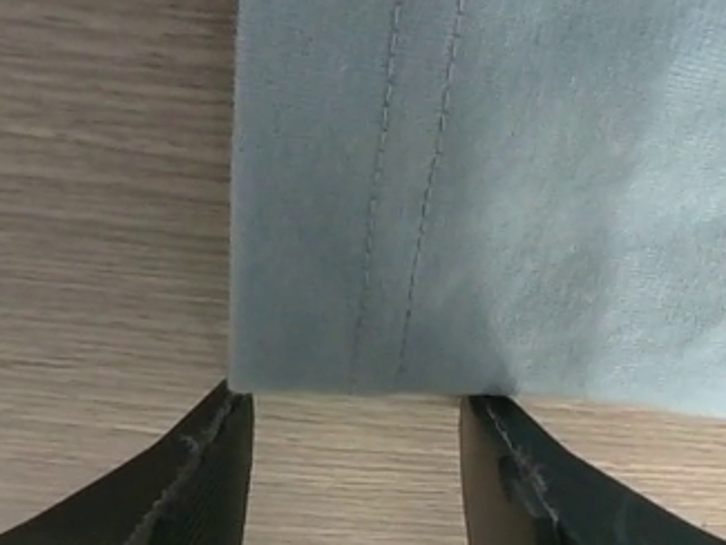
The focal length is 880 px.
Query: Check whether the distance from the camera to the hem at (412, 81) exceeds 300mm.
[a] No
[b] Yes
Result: a
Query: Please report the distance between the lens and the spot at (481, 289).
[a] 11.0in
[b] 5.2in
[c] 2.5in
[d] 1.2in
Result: b
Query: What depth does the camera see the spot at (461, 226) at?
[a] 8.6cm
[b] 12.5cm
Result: b
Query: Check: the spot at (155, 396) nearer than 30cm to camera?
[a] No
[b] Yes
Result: b
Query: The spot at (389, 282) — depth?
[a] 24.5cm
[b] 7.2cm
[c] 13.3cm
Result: c
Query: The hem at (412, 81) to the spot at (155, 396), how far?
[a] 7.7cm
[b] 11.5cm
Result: a
